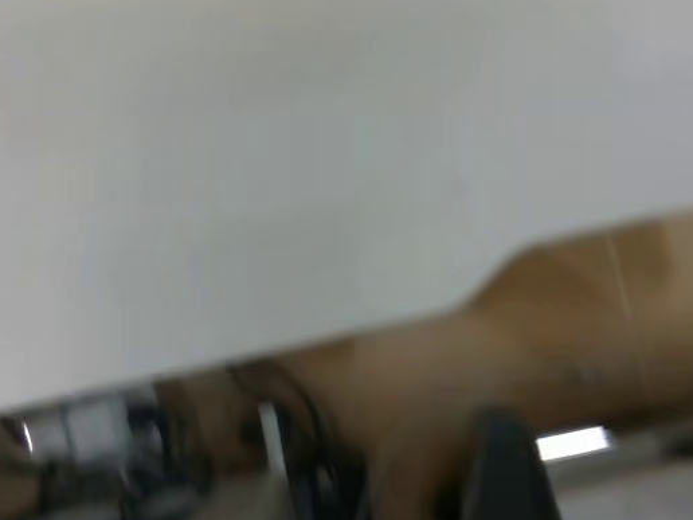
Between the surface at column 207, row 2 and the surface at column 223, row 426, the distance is 0.23 metres.
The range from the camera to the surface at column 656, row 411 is 0.44 metres.
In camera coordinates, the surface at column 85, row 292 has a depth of 0.43 metres.
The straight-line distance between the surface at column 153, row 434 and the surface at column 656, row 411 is 0.27 metres.
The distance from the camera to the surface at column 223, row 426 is 0.43 metres.
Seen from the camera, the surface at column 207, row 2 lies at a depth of 0.45 metres.
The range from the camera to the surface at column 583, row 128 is 0.44 metres.
